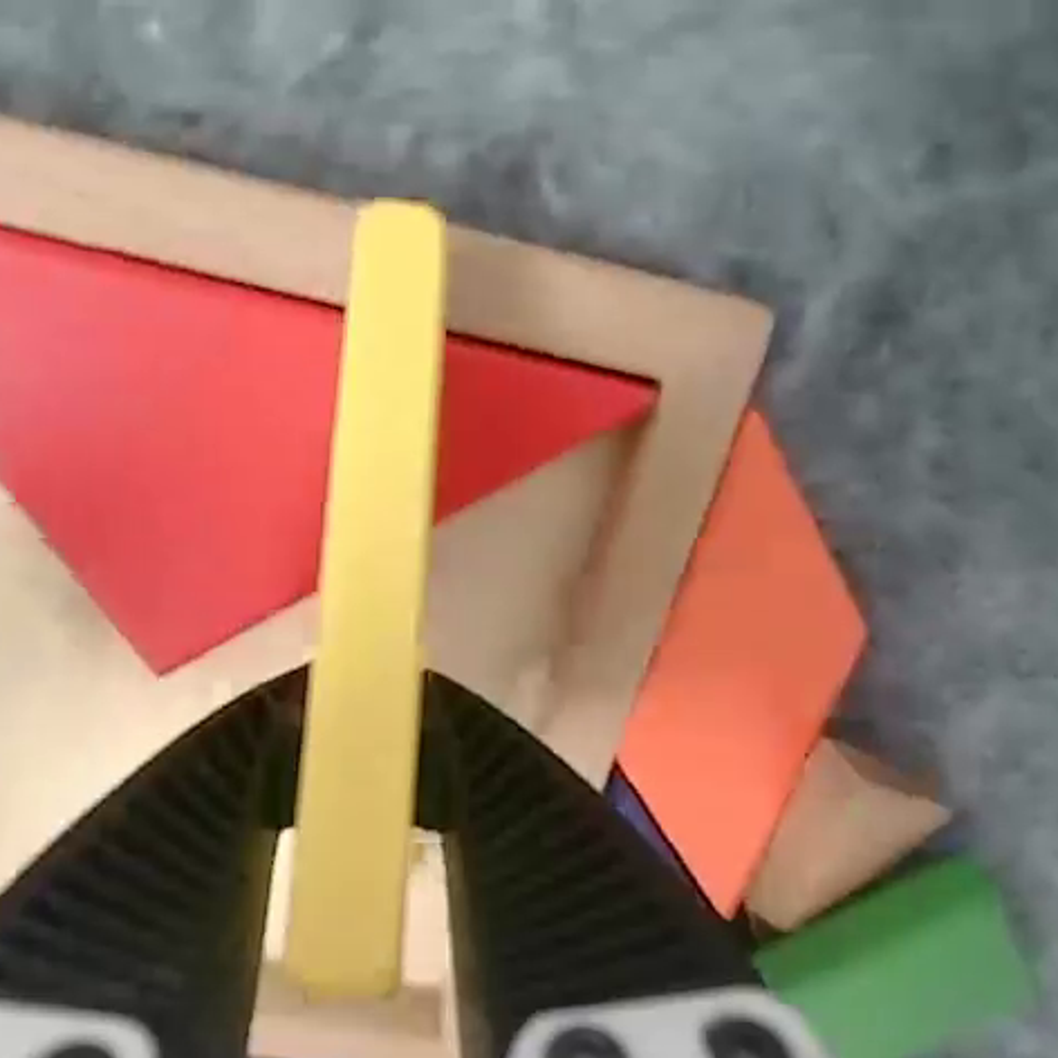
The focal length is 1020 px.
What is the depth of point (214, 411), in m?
0.117
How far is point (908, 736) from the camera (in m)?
0.140
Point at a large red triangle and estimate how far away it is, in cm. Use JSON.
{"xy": [142, 427], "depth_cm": 11.8}
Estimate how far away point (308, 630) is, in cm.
13.0
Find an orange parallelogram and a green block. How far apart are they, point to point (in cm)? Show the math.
Orange parallelogram: pixel (747, 648), depth ~ 12.6 cm
Green block: pixel (893, 956), depth ~ 13.7 cm
Difference across the image ~ 4.8 cm
Depth difference = 13.7 - 12.6 = 1.1 cm
Distance = sqrt(difference across the image**2 + depth difference**2) = sqrt(4.8**2 + 1.1**2) = 4.9 cm
